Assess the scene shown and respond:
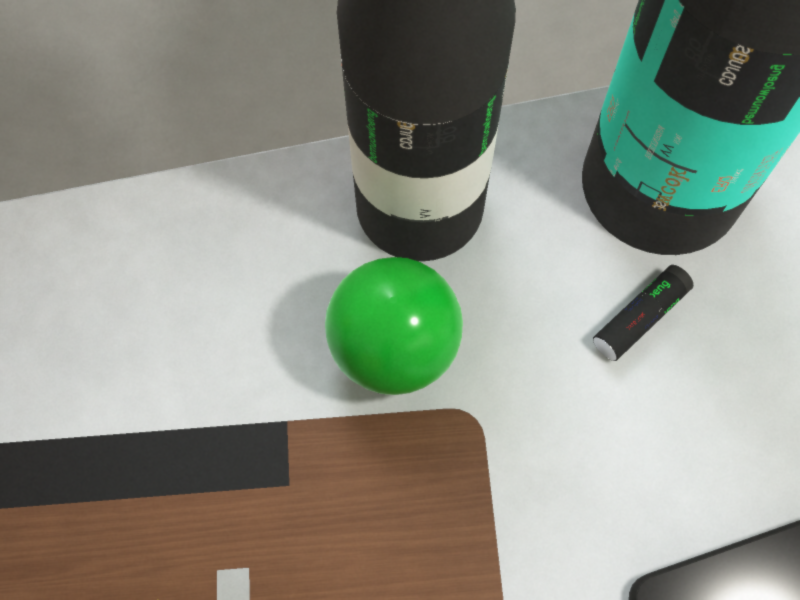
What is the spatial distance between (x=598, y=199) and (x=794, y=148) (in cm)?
10.6

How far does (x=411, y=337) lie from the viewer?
369 millimetres

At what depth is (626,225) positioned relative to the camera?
1.402ft

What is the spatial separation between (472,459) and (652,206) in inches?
5.13

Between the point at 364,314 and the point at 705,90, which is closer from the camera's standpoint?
the point at 705,90

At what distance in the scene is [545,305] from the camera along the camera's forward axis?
0.430 meters

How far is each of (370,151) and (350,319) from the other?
2.56 inches

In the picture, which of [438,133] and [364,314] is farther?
[364,314]

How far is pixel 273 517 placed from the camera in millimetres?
395

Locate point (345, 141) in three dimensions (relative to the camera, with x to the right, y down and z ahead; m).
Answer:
(-0.026, -0.076, 0.462)

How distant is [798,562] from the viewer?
14.94 inches

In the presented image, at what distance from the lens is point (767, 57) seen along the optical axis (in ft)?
0.990

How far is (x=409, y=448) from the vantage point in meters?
0.405

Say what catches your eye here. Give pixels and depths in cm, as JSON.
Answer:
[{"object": "ball", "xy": [394, 326], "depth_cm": 36.8}]

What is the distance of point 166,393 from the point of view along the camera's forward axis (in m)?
0.415

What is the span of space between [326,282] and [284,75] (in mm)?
365

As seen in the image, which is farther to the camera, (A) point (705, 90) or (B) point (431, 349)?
(B) point (431, 349)

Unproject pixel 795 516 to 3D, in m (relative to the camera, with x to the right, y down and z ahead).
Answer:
(0.162, 0.089, 0.394)
